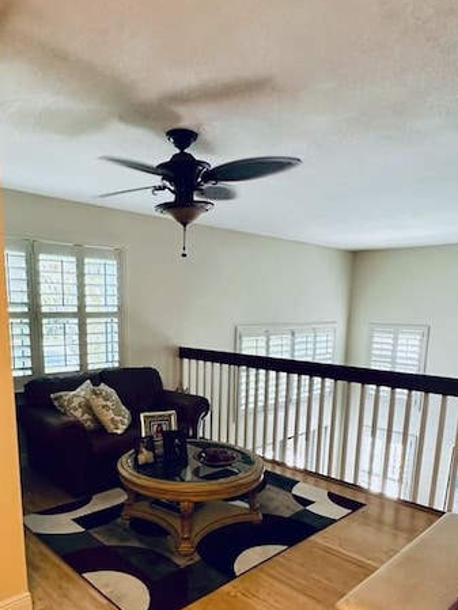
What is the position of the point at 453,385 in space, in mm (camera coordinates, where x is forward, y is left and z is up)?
(2997, -1446, -563)

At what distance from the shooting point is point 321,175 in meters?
3.85

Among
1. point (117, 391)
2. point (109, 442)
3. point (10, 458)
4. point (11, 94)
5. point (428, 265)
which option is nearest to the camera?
point (10, 458)

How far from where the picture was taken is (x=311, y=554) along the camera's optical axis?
256 cm

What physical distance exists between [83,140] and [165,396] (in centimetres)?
245

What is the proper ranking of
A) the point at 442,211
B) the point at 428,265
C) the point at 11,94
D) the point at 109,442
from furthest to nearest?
the point at 428,265 → the point at 442,211 → the point at 109,442 → the point at 11,94

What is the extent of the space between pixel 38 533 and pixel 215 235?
13.8ft

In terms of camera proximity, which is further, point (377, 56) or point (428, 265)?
point (428, 265)

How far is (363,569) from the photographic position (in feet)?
8.01

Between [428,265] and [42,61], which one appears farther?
[428,265]

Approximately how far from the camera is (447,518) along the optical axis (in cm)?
201

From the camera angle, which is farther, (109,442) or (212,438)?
(212,438)

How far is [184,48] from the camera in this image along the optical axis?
2.06m

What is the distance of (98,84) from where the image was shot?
2318mm

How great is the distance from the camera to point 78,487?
3276 millimetres

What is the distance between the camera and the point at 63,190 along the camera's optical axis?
4196mm

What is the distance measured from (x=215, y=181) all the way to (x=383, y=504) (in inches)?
102

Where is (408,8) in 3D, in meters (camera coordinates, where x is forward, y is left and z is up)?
(1.85, -0.60, 0.97)

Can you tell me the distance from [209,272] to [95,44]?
3.97 m

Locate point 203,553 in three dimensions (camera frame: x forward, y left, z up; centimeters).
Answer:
(250, 16, -154)

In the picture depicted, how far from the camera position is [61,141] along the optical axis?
9.88 feet

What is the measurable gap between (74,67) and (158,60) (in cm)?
37

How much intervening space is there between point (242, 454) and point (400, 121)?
7.33ft
